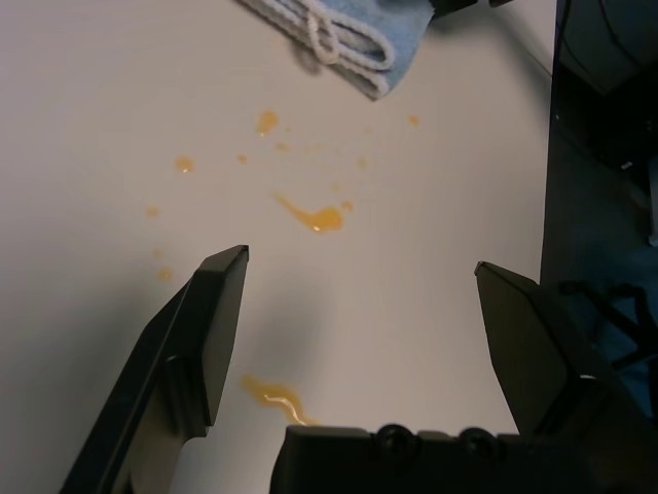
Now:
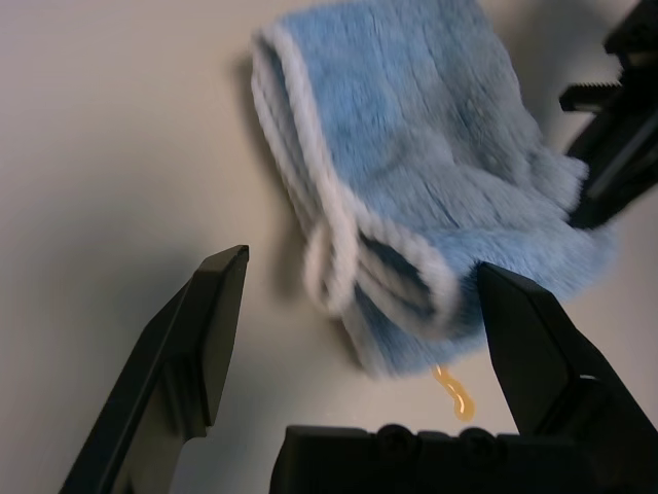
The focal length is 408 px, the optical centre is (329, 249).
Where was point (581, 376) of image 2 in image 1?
on the gripper
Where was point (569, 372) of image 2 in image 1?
on the gripper
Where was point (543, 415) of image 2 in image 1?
on the gripper
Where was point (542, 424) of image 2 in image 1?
on the gripper
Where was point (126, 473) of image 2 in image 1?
on the gripper
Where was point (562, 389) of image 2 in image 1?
on the gripper
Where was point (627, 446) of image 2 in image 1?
on the gripper
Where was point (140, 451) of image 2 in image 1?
on the gripper
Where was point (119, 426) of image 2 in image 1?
on the gripper
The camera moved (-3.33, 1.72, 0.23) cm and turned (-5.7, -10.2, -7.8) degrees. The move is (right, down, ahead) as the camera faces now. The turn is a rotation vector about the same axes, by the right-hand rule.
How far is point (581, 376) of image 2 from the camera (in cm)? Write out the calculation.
Same point in image 1: it moves with the camera, so can't triangulate
Depth by eye ≈ 7.7 cm
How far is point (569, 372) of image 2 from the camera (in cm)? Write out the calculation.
Same point in image 1: it moves with the camera, so can't triangulate
Depth by eye ≈ 7.8 cm
